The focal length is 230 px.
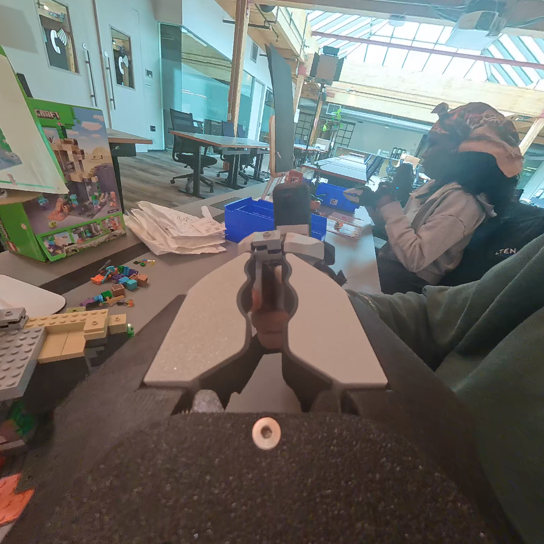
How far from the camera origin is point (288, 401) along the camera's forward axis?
0.309 meters

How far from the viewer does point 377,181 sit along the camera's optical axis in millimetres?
4375

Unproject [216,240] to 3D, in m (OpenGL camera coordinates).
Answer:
(-0.153, 0.086, -0.645)

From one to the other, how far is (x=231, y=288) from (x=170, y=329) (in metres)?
0.029

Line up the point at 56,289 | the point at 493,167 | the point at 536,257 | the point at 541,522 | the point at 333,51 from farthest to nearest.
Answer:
the point at 333,51 > the point at 493,167 > the point at 56,289 > the point at 536,257 > the point at 541,522

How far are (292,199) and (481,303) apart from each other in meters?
0.288

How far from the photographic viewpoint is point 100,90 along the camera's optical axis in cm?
407.8

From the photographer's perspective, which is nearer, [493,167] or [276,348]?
[276,348]

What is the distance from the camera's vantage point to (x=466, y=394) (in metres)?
0.248

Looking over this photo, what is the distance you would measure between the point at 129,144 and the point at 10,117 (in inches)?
74.11

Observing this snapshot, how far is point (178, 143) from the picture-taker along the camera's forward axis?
3283mm

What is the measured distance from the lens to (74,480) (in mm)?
45

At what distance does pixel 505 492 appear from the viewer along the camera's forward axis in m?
0.182

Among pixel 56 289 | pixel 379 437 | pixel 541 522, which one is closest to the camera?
pixel 379 437

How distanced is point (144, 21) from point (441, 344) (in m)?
6.811

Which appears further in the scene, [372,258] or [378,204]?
[378,204]

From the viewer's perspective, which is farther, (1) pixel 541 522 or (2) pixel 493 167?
(2) pixel 493 167

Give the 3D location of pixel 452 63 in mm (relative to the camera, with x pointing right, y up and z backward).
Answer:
(3643, 4213, -4751)

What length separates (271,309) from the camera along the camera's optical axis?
213 millimetres

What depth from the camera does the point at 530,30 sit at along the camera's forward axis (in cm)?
325.9

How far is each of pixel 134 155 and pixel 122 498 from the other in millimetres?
2368

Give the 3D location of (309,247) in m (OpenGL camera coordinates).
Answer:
(0.025, 0.017, -0.160)

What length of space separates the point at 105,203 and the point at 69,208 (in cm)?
8.1
